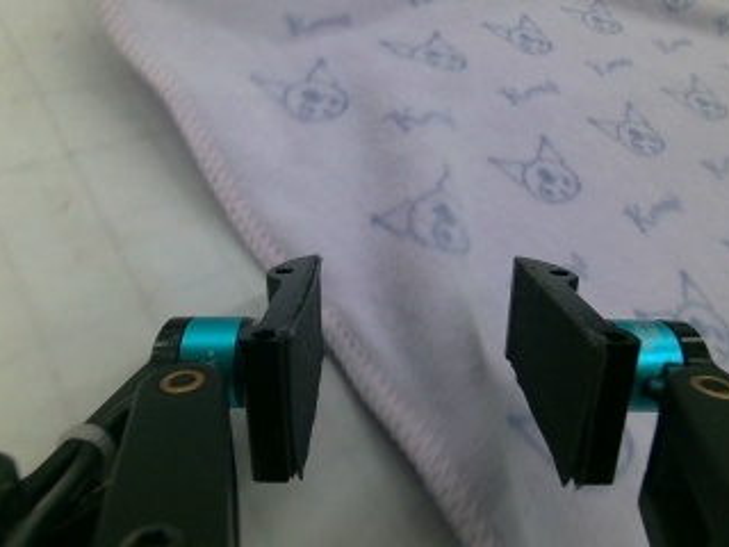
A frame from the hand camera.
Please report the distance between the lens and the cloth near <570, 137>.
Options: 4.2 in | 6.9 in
6.9 in
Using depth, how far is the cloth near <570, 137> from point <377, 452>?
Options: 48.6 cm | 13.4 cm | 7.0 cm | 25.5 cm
13.4 cm
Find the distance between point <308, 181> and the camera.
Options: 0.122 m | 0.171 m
0.122 m
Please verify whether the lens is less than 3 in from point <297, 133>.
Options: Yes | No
No
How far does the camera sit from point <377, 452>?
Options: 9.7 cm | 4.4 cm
9.7 cm
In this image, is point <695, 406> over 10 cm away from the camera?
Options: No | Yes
No
